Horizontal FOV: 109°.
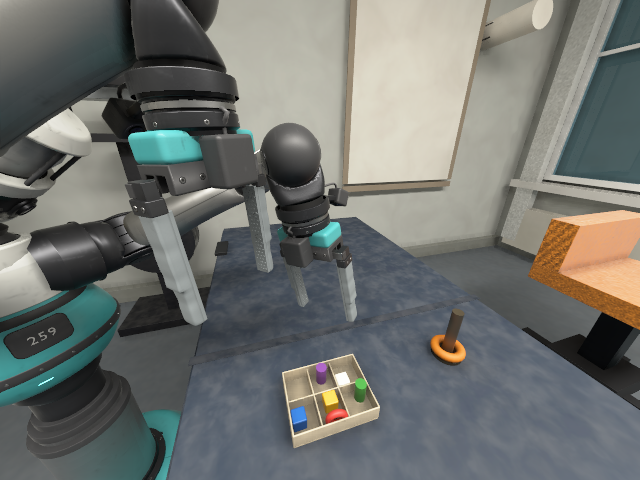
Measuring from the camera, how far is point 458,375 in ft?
1.67

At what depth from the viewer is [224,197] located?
0.48 m

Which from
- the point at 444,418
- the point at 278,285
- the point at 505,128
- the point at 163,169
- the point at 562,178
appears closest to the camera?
the point at 163,169

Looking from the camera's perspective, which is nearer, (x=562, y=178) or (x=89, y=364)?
(x=89, y=364)

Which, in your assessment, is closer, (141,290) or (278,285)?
(278,285)

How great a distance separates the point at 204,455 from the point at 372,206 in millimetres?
2109

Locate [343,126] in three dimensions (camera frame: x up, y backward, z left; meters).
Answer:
(0.926, -1.883, -0.192)

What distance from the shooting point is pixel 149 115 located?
14.8cm

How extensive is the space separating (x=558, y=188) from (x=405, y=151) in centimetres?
148.2

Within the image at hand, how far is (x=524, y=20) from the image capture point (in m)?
1.60

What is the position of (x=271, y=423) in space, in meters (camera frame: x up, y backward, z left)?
(-0.334, -0.420, 0.088)

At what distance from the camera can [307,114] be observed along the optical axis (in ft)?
5.81

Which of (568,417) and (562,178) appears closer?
(568,417)

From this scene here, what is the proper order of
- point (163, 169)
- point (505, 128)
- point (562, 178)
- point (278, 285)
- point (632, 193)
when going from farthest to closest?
point (505, 128) → point (562, 178) → point (632, 193) → point (278, 285) → point (163, 169)

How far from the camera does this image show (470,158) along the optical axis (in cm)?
236.9

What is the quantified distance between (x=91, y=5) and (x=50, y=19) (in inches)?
0.86

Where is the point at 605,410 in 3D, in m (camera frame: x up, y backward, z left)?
(-0.327, -0.443, -0.548)

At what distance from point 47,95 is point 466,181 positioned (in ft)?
9.67

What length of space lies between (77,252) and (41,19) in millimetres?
402

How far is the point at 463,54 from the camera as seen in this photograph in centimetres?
186.5

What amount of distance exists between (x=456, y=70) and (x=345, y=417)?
2.51 metres

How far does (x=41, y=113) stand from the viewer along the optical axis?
151 mm

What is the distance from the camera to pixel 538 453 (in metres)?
0.38
